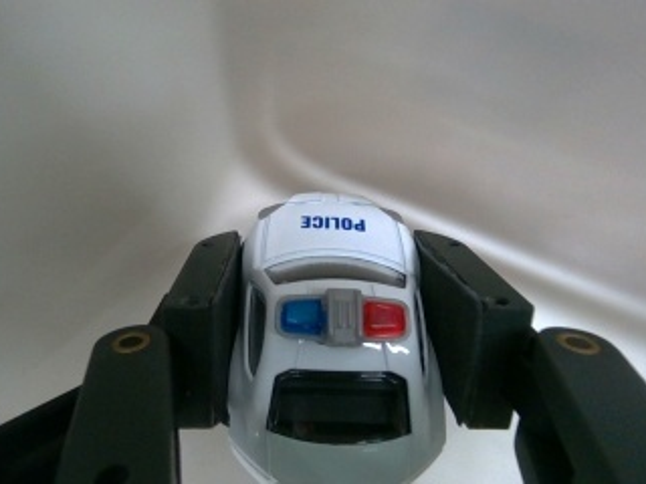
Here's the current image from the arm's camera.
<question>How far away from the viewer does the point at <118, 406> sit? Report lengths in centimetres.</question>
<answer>5.2 cm</answer>
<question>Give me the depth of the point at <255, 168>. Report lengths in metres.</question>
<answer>0.133 m</answer>
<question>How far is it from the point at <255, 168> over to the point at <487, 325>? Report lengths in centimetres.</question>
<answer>8.5 cm</answer>
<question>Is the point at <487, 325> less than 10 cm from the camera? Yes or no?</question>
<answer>yes</answer>
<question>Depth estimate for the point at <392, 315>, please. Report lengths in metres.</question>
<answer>0.078 m</answer>
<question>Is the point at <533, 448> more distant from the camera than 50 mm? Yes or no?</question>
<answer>yes</answer>
